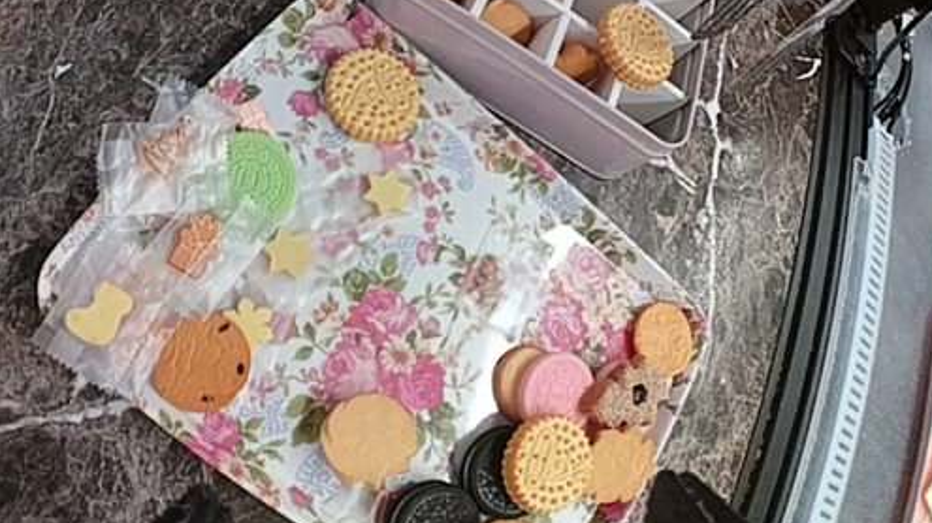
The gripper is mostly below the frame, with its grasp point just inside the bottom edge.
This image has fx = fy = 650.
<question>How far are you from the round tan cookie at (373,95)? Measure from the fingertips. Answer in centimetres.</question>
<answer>23.9cm.</answer>
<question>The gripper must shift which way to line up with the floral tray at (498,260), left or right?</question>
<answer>Right.</answer>
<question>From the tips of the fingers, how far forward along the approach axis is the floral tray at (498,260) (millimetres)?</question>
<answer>Roughly 212mm.</answer>
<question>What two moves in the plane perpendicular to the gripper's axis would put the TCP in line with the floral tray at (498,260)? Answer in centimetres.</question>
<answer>Right 3.0cm, down 8.2cm.</answer>
